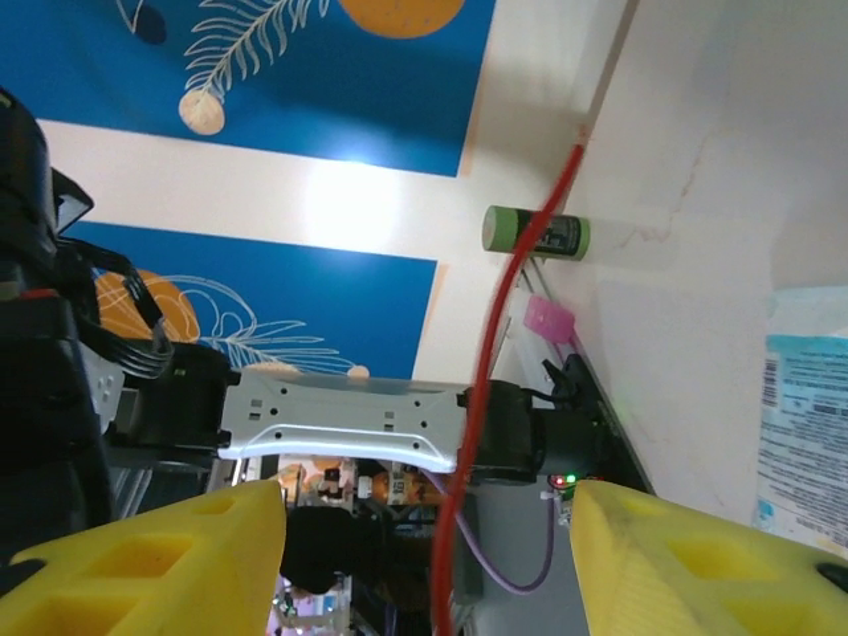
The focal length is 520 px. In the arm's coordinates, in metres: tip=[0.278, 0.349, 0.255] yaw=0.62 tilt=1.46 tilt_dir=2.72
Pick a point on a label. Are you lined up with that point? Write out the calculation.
Label: at (802, 489)
Spot straight below the gripper: right of the picture
Error right in the picture ≈ -0.135 m
Error up in the picture ≈ 0.048 m
Picture right, in the arm's axes = (cos(yaw), sin(yaw)) = (cos(0.62), sin(0.62)) = (0.814, 0.581)
Picture up, in the arm's axes = (-sin(yaw), cos(yaw)) = (-0.581, 0.814)
Move = error right × picture right + error up × picture up = -0.135 × (0.814, 0.581) + 0.048 × (-0.581, 0.814) = (-0.138, -0.039) m
New position = tip + move = (0.278, 0.349) + (-0.138, -0.039) = (0.140, 0.310) m
Length of the move = √((-0.138)² + (-0.039)²) = 0.143 m
Lined up (within 0.02 m)? 0.143 ≥ 0.02, so no
